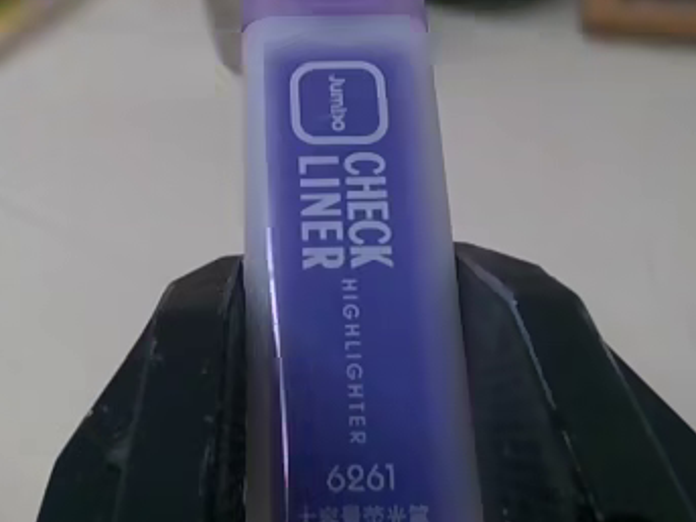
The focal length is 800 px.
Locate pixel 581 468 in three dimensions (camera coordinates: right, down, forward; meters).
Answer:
(0.017, 0.015, 0.064)

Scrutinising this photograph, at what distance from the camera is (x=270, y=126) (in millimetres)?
94

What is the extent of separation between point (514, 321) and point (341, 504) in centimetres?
2.5

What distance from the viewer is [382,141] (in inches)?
3.68

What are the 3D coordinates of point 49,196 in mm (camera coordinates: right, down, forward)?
(-126, -27, 327)

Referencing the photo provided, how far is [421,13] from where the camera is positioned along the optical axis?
102 mm

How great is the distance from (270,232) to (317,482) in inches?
1.06

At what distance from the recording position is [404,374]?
0.281 feet

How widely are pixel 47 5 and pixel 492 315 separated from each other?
41.7 centimetres

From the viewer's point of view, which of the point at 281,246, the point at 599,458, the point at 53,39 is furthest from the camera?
the point at 53,39

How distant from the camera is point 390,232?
0.295 ft

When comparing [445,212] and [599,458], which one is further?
[445,212]

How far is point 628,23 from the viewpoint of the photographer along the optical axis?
0.394m

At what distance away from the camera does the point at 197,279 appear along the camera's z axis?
0.290 feet

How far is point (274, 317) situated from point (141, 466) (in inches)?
1.07

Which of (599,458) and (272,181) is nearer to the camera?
(599,458)

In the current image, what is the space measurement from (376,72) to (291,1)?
0.015 meters

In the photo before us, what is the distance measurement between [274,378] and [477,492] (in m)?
0.023

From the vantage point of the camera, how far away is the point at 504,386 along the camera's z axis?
79 millimetres

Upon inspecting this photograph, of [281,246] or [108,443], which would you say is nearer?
[108,443]

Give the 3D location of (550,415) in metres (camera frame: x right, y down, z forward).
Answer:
(0.016, 0.012, 0.068)

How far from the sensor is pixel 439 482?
0.084m

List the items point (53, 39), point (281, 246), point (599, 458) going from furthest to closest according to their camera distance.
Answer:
point (53, 39), point (281, 246), point (599, 458)
